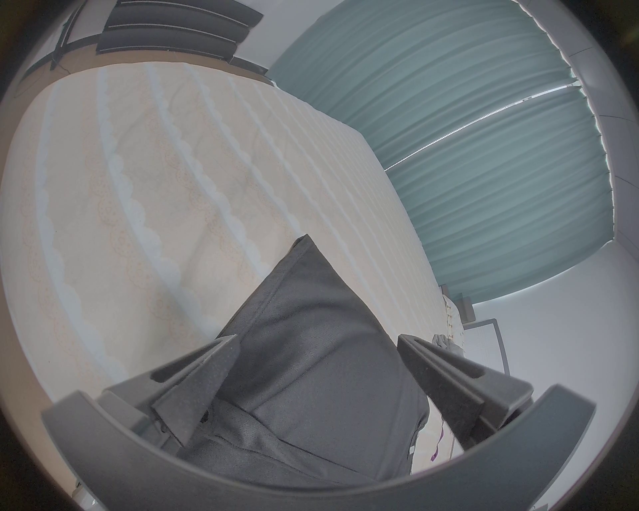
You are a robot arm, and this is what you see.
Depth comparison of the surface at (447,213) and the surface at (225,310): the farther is the surface at (447,213).
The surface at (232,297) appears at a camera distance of 14 cm.
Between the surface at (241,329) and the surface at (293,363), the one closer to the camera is the surface at (241,329).
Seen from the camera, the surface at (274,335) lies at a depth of 15 cm.
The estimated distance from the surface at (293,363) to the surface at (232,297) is 9 cm.
